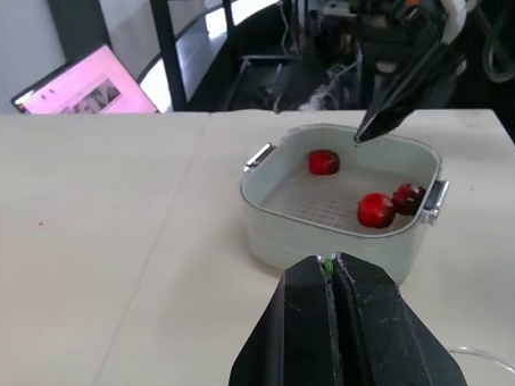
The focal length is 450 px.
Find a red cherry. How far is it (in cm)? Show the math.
Location: (376, 212)
Opposite edges: (358, 210), (393, 210)
Size in pixels = 393 - 358 = 35 px
Actual size ≈ 2.9 cm
Depth = focal length × actual size / size in pixels = 450 × 2.9 / 35 = 37.3 cm
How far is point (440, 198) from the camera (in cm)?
33.1
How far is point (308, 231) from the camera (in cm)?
32.8
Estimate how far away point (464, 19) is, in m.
0.264
